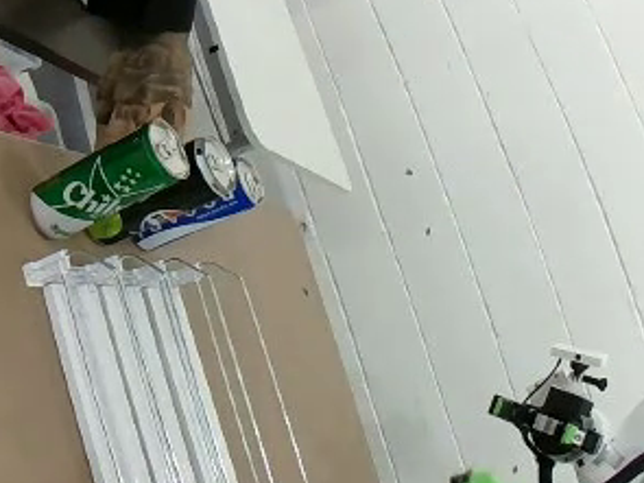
**Question:** Were the rack at (160,337) exchanged with an item placed at the very middle of the picture, in which direction, right or left, would the item be carried?
**Answer:** left

**Question:** Hit the rack at (160,337) from its left side, as seen in the image: would it move toward the picture's middle?
**Answer:** yes

